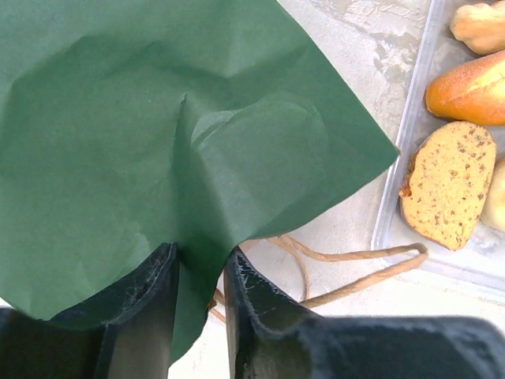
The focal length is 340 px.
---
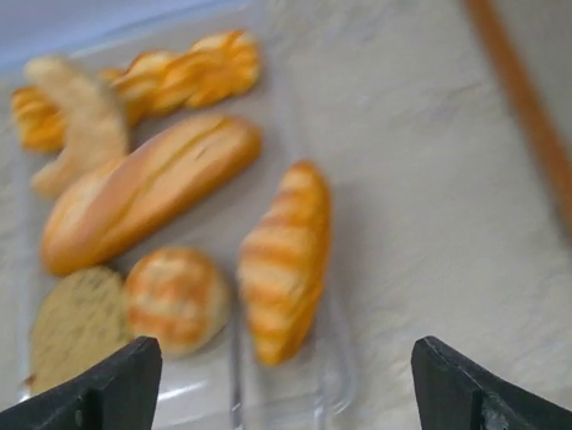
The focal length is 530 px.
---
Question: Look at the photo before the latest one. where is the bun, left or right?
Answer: right

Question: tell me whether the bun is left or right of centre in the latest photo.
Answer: left

